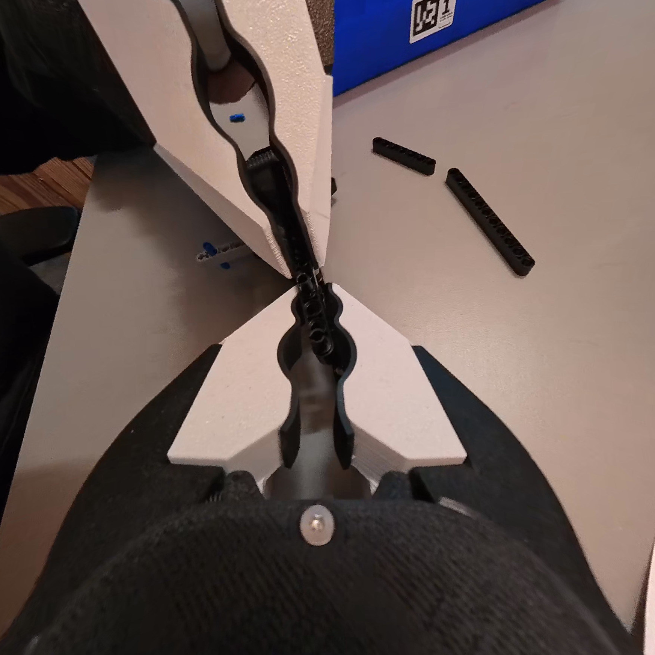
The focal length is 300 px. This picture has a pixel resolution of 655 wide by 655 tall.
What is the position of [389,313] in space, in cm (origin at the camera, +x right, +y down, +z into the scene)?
(3.5, -0.8, 17.4)

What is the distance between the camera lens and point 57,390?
0.638ft

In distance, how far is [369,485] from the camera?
14.2 cm

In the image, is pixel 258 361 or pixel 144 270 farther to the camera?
pixel 144 270

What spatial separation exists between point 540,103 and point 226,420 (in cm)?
29.7

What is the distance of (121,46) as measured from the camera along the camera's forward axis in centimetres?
8.4

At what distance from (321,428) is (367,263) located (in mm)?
103

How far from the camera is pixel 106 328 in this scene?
0.21m

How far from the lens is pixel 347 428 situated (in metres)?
0.07

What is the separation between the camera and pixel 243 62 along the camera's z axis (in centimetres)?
10.0

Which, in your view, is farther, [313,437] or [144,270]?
[144,270]

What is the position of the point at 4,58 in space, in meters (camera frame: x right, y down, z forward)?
(-0.239, -0.198, 0.206)

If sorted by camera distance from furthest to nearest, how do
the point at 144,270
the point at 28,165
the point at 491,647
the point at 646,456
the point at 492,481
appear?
the point at 28,165, the point at 144,270, the point at 646,456, the point at 492,481, the point at 491,647

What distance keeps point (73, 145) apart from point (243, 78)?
0.795 ft

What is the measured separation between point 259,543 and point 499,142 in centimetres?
26.6

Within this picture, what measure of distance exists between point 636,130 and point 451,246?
14.2 centimetres

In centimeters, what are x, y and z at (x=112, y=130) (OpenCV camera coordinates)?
(-19.0, -17.4, 25.3)

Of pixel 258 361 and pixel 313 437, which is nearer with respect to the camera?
pixel 258 361

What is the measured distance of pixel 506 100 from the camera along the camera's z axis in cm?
22.7

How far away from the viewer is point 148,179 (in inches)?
10.85

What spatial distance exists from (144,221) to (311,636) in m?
0.29

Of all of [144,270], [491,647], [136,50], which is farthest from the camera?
[144,270]

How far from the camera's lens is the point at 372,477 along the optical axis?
0.08m
